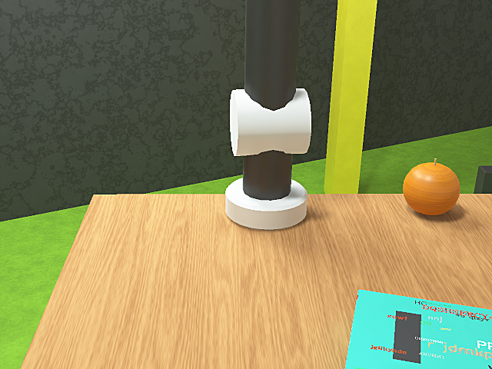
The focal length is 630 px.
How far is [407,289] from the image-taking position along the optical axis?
716 millimetres

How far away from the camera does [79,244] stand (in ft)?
2.61

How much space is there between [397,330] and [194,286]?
9.32 inches

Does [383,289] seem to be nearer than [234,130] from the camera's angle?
Yes

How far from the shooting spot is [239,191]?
0.86 metres

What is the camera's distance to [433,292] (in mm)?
711

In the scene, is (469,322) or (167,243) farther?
(167,243)

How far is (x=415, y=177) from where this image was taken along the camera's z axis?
2.824 feet

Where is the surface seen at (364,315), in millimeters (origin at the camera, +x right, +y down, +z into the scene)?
(115, 128, 615)

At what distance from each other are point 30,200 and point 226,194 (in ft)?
7.25

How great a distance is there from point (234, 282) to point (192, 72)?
237.6 cm

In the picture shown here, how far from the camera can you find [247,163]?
834 mm

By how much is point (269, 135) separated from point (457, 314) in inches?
12.33

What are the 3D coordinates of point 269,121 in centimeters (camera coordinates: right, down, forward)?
(2.9, -7.9, 78.7)

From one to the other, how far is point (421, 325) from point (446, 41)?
3.39 m

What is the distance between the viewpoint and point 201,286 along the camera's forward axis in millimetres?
714

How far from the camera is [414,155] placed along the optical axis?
3.65 metres

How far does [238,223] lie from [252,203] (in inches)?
1.38

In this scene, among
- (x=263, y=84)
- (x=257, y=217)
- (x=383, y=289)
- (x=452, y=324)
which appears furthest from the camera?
(x=257, y=217)

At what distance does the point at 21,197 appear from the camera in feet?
9.28

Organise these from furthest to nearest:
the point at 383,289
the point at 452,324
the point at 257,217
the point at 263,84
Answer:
the point at 257,217 > the point at 263,84 > the point at 383,289 > the point at 452,324

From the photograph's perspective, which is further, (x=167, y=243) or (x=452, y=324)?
(x=167, y=243)

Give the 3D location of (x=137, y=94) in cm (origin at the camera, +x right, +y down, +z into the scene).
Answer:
(-50.0, -41.5, 290.9)
